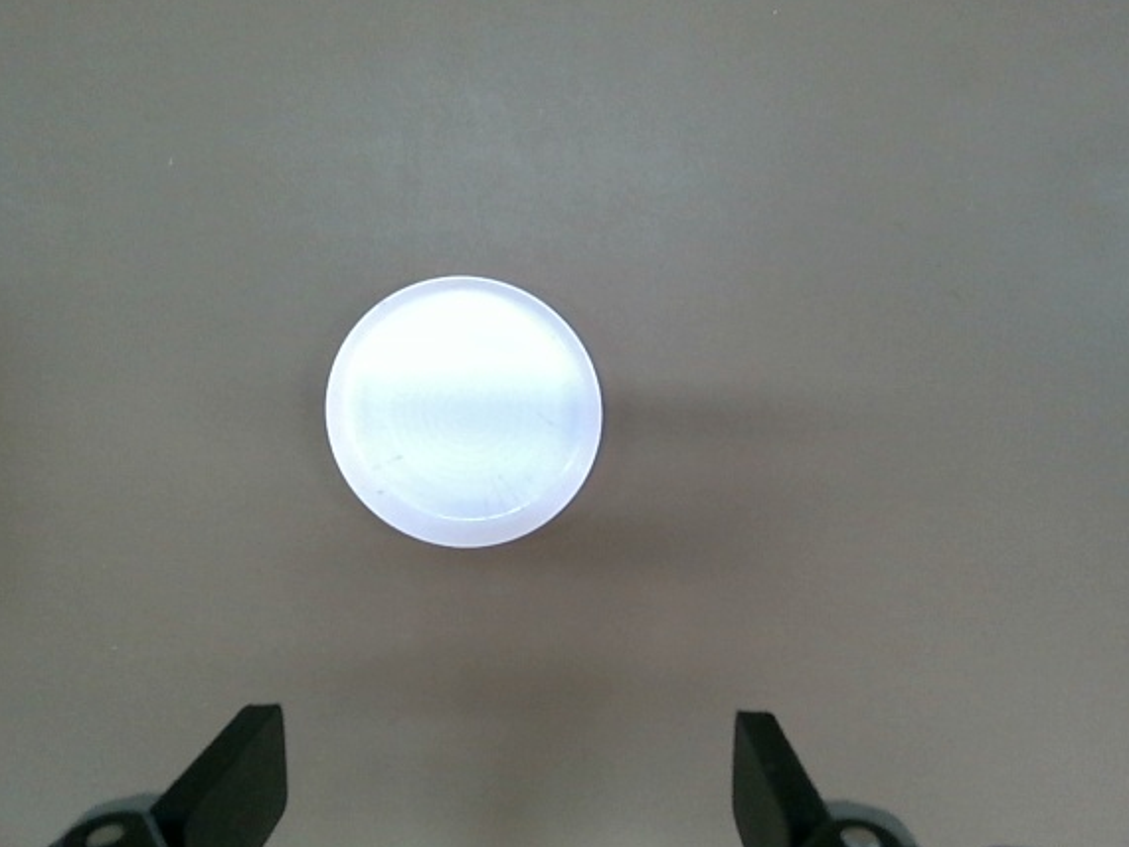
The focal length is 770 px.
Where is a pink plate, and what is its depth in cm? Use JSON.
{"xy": [463, 410], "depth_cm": 52.5}
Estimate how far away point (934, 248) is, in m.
0.52
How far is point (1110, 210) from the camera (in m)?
0.51
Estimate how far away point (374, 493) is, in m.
0.53
